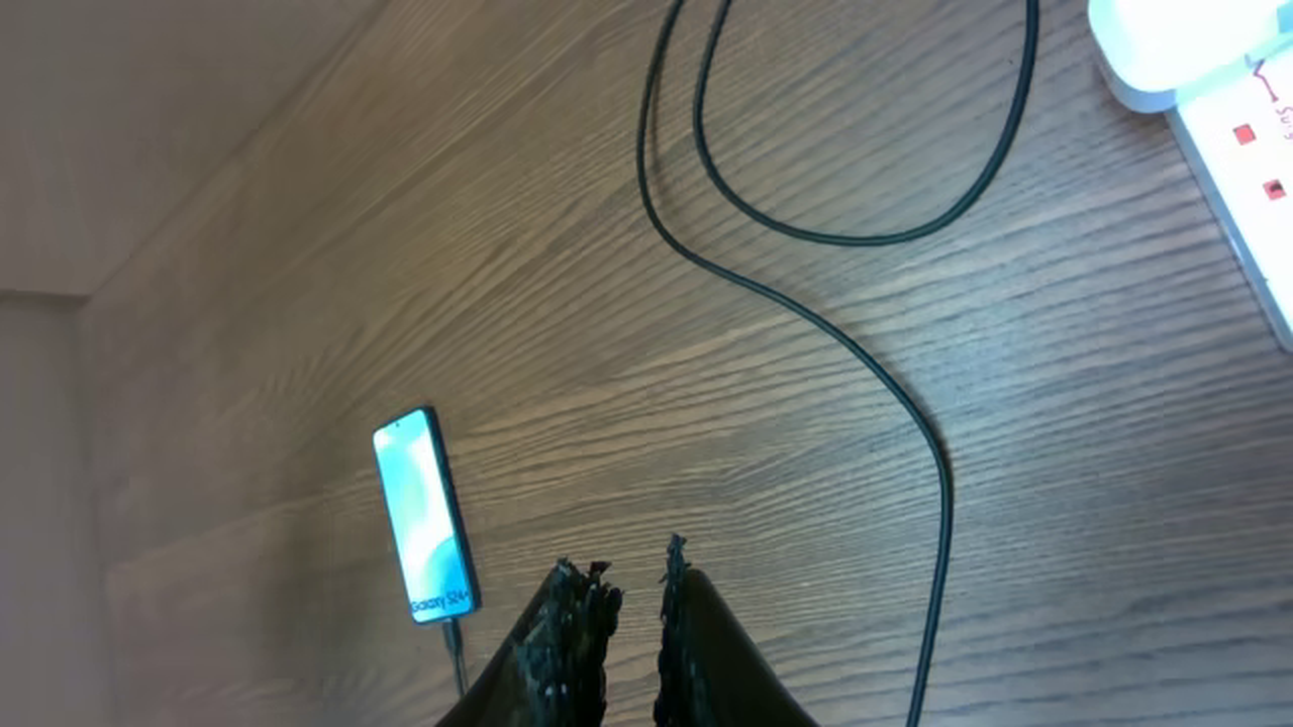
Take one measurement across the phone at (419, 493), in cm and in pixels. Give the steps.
Actual size ~ 15.7 cm
Opposite edges: (401, 417), (448, 617)
Apparent size = sqrt((448 - 401)**2 + (617 - 417)**2) = 205 px
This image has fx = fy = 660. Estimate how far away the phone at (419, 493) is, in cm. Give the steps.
Depth = focal length * actual size / apparent size = 660 * 15.7 / 205 = 50.5 cm
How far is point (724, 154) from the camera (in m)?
0.374
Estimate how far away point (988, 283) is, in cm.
29.9
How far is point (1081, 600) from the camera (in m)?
0.279
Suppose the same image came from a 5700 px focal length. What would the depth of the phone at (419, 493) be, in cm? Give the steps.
Depth = focal length * actual size / apparent size = 5700 * 15.7 / 205 = 436.5 cm
